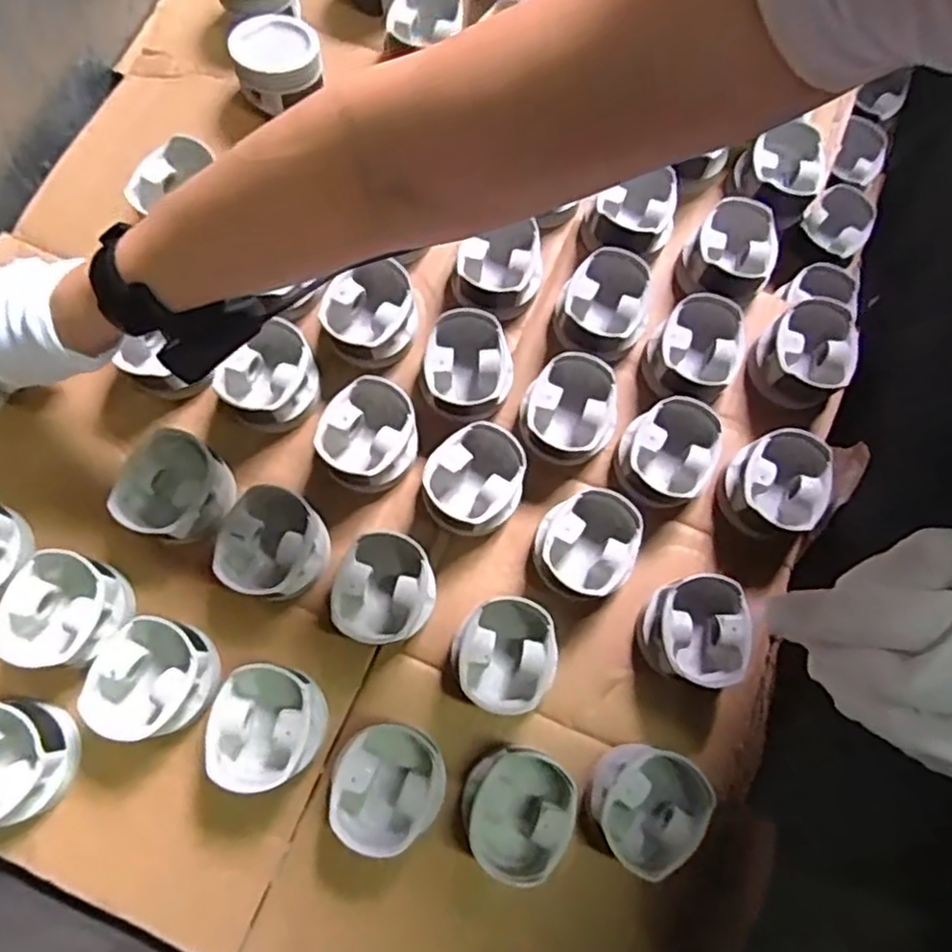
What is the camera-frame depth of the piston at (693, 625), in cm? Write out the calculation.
Opposite edges: (635, 632), (752, 632)
Real span across the line of sight ≈ 8.5 cm
Span in the image = 752 - 635 = 117 px
Focal length ≈ 670 px
Distance from the camera = focal length * real span / span in the image = 670 * 8.5 / 117 = 48.7 cm
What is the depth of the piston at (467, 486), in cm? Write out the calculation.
Opposite edges: (474, 422), (474, 537)
Real span across the line of sight ≈ 8.8 cm
Span in the image = 537 - 422 = 115 px
Distance from the camera = focal length * real span / span in the image = 670 * 8.8 / 115 = 51.3 cm
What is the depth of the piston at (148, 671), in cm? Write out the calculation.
Opposite edges: (85, 680), (220, 679)
Real span across the line of sight ≈ 9.3 cm
Span in the image = sqrt((220 - 85)^2 + (680 - 679)^2) = 135 px
Distance from the camera = focal length * real span / span in the image = 670 * 9.3 / 135 = 46.2 cm
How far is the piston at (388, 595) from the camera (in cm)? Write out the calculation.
Opposite edges: (382, 532), (382, 645)
Real span across the line of sight ≈ 8.1 cm
Span in the image = 645 - 532 = 113 px
Distance from the camera = focal length * real span / span in the image = 670 * 8.1 / 113 = 48.0 cm
